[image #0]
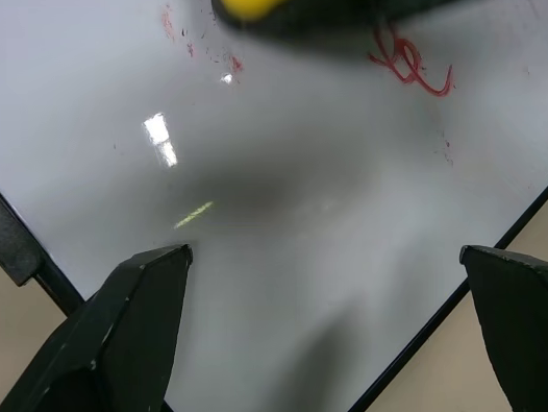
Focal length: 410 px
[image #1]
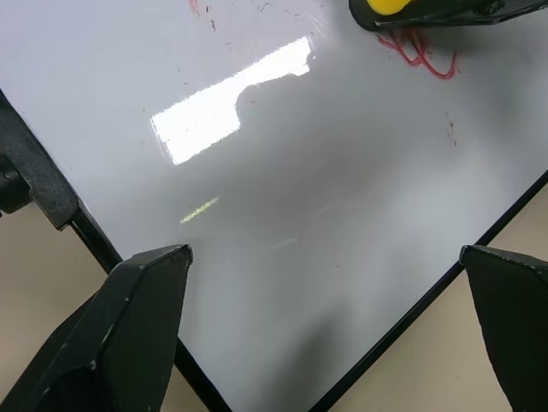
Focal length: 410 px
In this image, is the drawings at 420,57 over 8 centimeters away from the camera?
yes
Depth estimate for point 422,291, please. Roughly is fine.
15 centimeters
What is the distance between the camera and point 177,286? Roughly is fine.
10 centimeters
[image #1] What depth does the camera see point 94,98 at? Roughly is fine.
11 centimeters
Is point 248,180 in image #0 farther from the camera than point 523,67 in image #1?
no
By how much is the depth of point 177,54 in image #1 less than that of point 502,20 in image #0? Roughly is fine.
5 centimeters
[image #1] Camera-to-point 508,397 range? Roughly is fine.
8 centimeters
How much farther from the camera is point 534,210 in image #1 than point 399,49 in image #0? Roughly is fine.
3 centimeters
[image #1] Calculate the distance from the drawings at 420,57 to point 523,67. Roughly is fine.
6 centimeters
